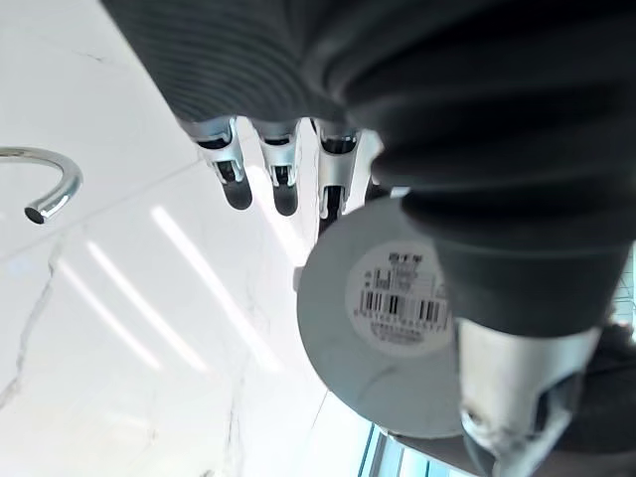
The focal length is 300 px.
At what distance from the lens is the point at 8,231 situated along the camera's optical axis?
43.6cm

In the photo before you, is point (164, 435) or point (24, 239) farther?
point (164, 435)

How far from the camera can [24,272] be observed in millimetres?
447

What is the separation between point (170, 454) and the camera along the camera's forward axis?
0.590 m

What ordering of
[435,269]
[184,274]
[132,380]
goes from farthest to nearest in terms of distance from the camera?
[184,274] > [132,380] > [435,269]

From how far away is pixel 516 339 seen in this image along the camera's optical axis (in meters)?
0.073

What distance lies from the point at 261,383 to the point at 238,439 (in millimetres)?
132

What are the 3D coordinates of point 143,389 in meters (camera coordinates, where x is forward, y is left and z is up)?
(0.565, 0.345, -0.276)

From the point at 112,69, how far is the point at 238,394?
728 mm

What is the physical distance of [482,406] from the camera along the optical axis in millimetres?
88

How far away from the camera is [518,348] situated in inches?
2.90

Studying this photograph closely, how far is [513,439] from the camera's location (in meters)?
0.086

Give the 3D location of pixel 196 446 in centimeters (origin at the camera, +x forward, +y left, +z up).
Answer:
(63.2, 27.6, -43.1)

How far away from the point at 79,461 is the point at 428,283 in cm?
65.2

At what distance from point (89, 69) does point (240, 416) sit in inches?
30.61

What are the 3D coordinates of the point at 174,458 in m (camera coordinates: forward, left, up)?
(0.594, 0.303, -0.429)

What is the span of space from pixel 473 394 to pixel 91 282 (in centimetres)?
61.8

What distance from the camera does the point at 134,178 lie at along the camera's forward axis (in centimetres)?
58.0

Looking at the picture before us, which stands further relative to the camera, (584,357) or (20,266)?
(20,266)

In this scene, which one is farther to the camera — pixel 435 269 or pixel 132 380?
pixel 132 380

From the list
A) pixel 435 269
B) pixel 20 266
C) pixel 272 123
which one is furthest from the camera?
pixel 20 266

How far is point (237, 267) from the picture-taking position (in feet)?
2.511

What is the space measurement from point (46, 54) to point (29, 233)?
0.928 ft
